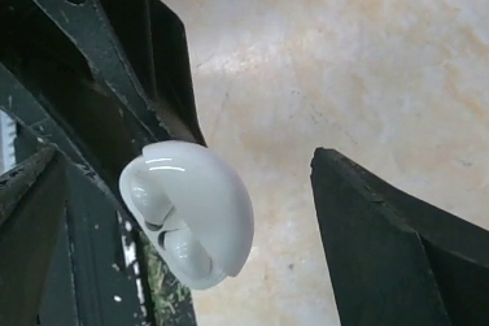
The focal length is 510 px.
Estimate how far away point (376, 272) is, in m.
0.10
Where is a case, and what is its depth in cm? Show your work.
Location: (193, 209)
Edges: (149, 145), (238, 272)
Apparent size = sqrt((238 - 149)**2 + (272 - 145)**2) = 155 px
Physical size ~ 4.6 cm
Depth = focal length * physical size / apparent size = 510 * 4.6 / 155 = 15.1 cm
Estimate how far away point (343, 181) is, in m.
0.12
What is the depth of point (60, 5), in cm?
16.0
